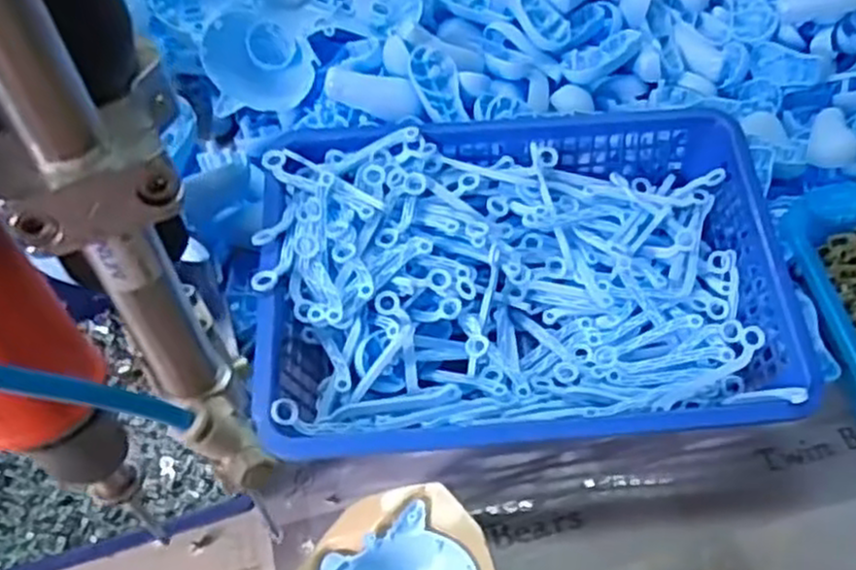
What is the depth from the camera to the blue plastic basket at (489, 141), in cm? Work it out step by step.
Edges: (252, 409), (825, 366)
Actual size across the line of sight ~ 34.0 cm
Size in the image = sqrt((825 - 252)**2 + (409 - 366)**2) = 575 px
Focal length ~ 760 px
Distance = focal length * actual size / size in the image = 760 * 34.0 / 575 = 44.9 cm
